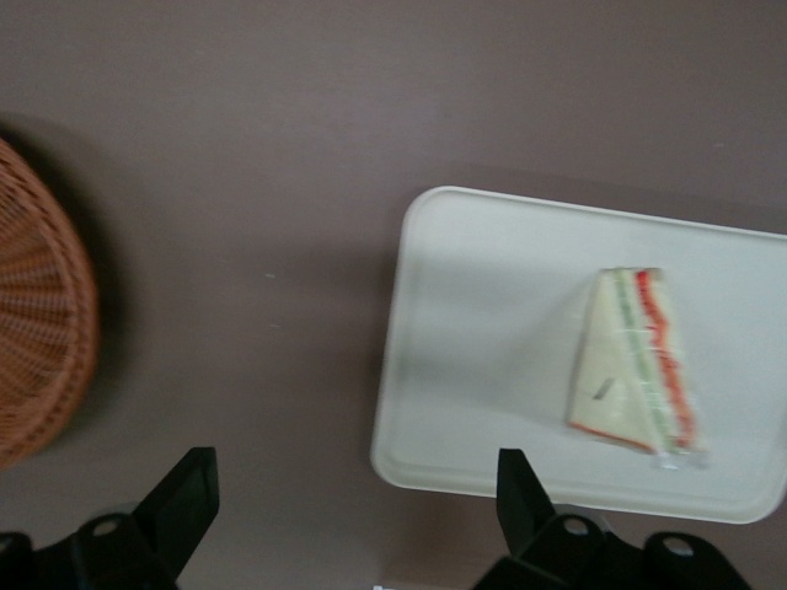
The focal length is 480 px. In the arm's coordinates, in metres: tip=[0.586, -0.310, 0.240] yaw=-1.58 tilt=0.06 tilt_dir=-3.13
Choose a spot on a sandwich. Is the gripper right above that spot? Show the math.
Sandwich: pixel (632, 364)
Where the gripper would land: (379, 300)
Offset right in the picture ≈ 0.183 m
Offset up in the picture ≈ -0.035 m
Picture right, in the arm's axes = (cos(yaw), sin(yaw)) = (cos(-1.58), sin(-1.58)) = (-0.009, -1.000)
Picture up, in the arm's axes = (-sin(yaw), cos(yaw)) = (1.000, -0.009)
Move = offset right × picture right + offset up × picture up = 0.183 × (-0.009, -1.000) + (-0.035) × (1.000, -0.009) = (-0.037, -0.183) m
Goal = tip + move = (0.586, -0.310) + (-0.037, -0.183) = (0.549, -0.493) m
Length of the move = √((-0.037)² + (-0.183)²) = 0.187 m
Lined up (within 0.02 m)? 0.187 ≥ 0.02, so no
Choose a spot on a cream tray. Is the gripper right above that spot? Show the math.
Cream tray: pixel (492, 320)
Where the gripper would land: (379, 300)
Offset right in the picture ≈ 0.094 m
Offset up in the picture ≈ -0.018 m
Picture right, in the arm's axes = (cos(yaw), sin(yaw)) = (cos(-1.58), sin(-1.58)) = (-0.009, -1.000)
Picture up, in the arm's axes = (-sin(yaw), cos(yaw)) = (1.000, -0.009)
Move = offset right × picture right + offset up × picture up = 0.094 × (-0.009, -1.000) + (-0.018) × (1.000, -0.009) = (-0.019, -0.094) m
Goal = tip + move = (0.586, -0.310) + (-0.019, -0.094) = (0.567, -0.404) m
Length of the move = √((-0.019)² + (-0.094)²) = 0.096 m
Lined up (within 0.02 m)? 0.096 ≥ 0.02, so no
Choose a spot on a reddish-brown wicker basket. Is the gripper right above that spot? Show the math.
Reddish-brown wicker basket: pixel (37, 332)
Where the gripper would land: (379, 300)
Offset right in the picture ≈ -0.277 m
Offset up in the picture ≈ -0.020 m
Picture right, in the arm's axes = (cos(yaw), sin(yaw)) = (cos(-1.58), sin(-1.58)) = (-0.009, -1.000)
Picture up, in the arm's axes = (-sin(yaw), cos(yaw)) = (1.000, -0.009)
Move = offset right × picture right + offset up × picture up = -0.277 × (-0.009, -1.000) + (-0.020) × (1.000, -0.009) = (-0.018, 0.277) m
Goal = tip + move = (0.586, -0.310) + (-0.018, 0.277) = (0.568, -0.033) m
Length of the move = √((-0.018)² + 0.277²) = 0.278 m
Lined up (within 0.02 m)? 0.278 ≥ 0.02, so no
